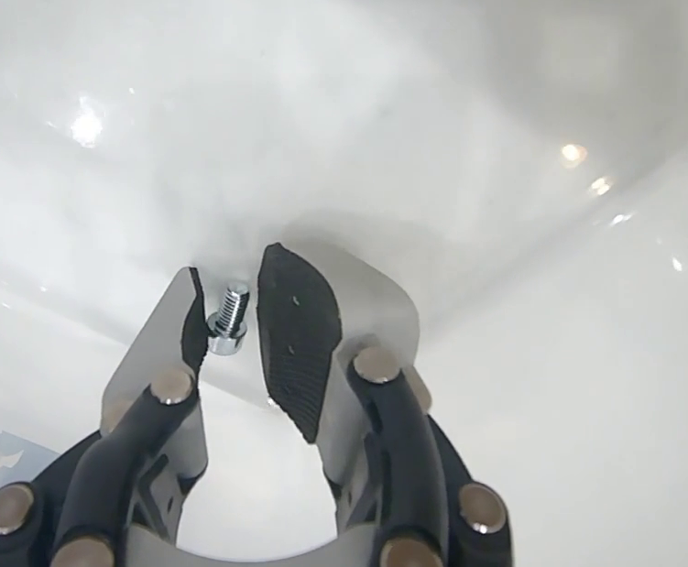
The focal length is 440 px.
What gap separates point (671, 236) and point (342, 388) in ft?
0.366

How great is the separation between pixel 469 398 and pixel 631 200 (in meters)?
0.081

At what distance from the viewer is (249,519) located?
0.813 feet

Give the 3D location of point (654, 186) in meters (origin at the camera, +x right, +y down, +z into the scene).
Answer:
(0.083, -0.026, 0.127)

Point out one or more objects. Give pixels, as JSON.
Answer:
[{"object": "small silver bolt", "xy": [228, 320]}, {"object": "clear plastic tray", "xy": [336, 40]}]

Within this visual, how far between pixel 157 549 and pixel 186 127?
8.6 centimetres

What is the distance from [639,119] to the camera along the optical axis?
114 millimetres

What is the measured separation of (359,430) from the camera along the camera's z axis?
8.4 cm

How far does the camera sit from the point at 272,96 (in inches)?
3.90

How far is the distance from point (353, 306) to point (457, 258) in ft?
0.157

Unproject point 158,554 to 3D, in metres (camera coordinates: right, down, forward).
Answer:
(-0.026, 0.039, 0.062)

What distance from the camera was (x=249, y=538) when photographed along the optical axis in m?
0.255

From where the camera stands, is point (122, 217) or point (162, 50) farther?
point (122, 217)

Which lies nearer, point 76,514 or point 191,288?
point 76,514

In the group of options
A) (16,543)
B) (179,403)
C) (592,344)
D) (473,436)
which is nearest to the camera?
(16,543)

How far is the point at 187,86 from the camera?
0.095 meters

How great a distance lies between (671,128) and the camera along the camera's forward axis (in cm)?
11.6

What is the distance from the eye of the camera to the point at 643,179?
0.125 metres
